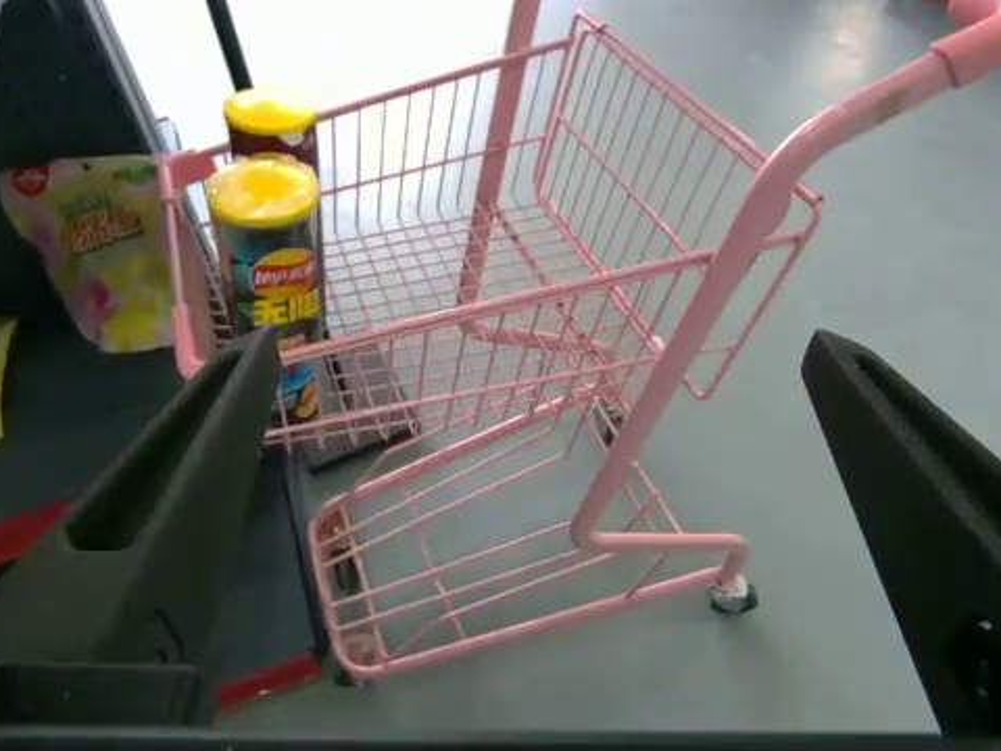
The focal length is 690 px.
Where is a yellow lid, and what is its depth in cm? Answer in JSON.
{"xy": [263, 190], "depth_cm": 42.4}
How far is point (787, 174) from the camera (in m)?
0.44
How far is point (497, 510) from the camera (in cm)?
118.7
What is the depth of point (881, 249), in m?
1.67
